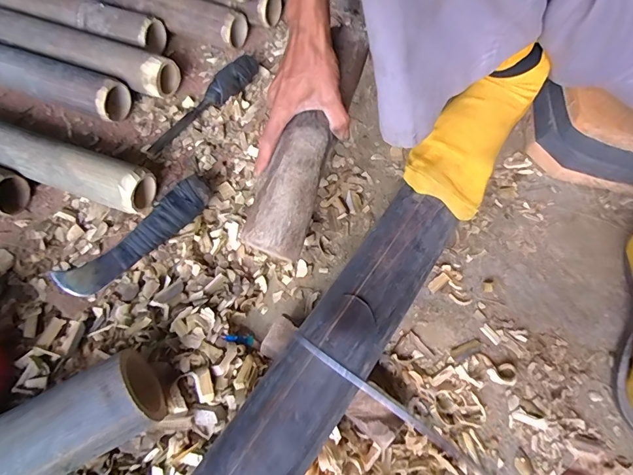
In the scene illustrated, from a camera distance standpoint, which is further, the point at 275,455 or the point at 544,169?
the point at 544,169

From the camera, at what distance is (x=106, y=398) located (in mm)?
341

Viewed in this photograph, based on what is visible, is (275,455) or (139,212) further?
(139,212)

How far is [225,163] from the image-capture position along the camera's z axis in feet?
1.768

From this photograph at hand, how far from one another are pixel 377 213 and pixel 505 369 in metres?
0.233

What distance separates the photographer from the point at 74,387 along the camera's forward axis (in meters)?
0.352

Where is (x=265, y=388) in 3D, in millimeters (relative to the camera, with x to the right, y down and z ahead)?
(-44, 130, 342)

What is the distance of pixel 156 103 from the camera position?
57.2cm

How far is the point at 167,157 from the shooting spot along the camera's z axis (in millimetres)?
541

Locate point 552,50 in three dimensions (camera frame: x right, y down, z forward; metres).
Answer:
(0.201, -0.159, 0.338)

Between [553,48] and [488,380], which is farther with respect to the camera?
[488,380]

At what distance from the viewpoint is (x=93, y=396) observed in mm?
342

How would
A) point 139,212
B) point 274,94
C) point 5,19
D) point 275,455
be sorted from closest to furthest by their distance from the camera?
point 275,455 → point 274,94 → point 139,212 → point 5,19

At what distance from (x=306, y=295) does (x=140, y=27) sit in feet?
1.444

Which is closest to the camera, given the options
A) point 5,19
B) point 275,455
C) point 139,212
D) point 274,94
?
point 275,455

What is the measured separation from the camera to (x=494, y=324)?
460 mm

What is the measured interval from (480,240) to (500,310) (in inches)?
3.49

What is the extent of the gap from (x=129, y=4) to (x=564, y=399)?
2.530 ft

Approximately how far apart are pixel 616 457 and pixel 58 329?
612mm

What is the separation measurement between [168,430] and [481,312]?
0.362 meters

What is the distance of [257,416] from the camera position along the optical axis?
1.064ft

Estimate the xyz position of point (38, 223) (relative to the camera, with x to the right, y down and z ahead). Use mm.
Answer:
(-351, -18, 501)

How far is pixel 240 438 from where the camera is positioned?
317mm
